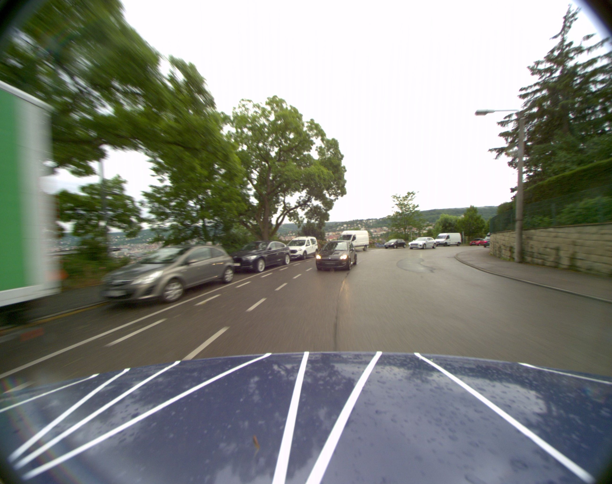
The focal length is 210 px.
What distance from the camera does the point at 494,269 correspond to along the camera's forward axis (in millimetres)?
9985

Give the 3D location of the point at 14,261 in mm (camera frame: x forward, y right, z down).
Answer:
(2507, -3419, 203)

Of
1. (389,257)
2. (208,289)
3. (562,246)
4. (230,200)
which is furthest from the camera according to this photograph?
(389,257)

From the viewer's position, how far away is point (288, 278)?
9321mm

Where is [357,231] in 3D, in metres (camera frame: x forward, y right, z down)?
(26.20, 6.18, -1.50)

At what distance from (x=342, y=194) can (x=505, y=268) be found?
60.7 ft

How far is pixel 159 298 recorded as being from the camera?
5.26 m

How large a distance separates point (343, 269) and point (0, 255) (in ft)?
32.7

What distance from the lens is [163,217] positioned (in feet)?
47.6

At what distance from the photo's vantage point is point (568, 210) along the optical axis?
8.86 metres

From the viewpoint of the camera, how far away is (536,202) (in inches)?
457

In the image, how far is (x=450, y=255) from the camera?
58.4 ft

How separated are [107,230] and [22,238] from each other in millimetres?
9443

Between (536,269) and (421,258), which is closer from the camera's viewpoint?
(536,269)

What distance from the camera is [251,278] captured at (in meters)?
9.73

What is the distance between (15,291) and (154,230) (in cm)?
1390

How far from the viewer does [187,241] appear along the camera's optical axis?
1634cm

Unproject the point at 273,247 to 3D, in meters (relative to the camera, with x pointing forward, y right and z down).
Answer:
(12.28, -1.91, 0.16)

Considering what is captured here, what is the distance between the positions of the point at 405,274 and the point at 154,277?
8926mm

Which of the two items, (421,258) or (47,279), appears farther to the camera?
(421,258)

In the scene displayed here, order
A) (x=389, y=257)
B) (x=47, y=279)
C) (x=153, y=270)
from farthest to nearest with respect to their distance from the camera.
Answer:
(x=389, y=257) → (x=153, y=270) → (x=47, y=279)

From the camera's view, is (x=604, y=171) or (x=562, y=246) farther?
(x=562, y=246)

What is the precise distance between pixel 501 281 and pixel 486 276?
1.21 meters
